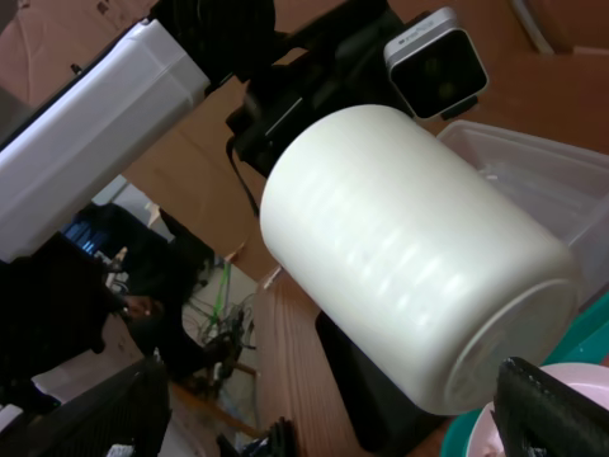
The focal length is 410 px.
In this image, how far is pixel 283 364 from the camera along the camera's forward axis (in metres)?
0.711

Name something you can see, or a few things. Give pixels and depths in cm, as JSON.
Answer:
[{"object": "cup", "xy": [411, 255], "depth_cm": 10.1}]

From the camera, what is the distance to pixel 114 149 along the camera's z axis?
0.263 meters

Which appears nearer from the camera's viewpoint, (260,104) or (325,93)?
(325,93)

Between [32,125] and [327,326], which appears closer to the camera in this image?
[32,125]

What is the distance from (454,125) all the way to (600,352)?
0.366 m

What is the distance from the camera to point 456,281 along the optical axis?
0.094 meters

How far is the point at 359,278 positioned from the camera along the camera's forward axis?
10.8cm

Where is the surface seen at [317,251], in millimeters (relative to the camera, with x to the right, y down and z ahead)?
(4, 7, 118)

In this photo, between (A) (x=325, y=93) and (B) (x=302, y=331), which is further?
(B) (x=302, y=331)

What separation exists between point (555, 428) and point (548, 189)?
1.773ft

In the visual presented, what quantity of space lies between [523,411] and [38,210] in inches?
11.30

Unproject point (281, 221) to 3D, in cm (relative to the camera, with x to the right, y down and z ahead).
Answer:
(-0.7, -0.2, 13.0)

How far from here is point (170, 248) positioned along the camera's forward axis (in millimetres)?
2912

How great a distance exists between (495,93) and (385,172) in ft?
2.645

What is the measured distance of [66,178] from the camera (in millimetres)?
264

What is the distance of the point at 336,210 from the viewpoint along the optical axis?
116mm

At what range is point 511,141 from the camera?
0.492 metres
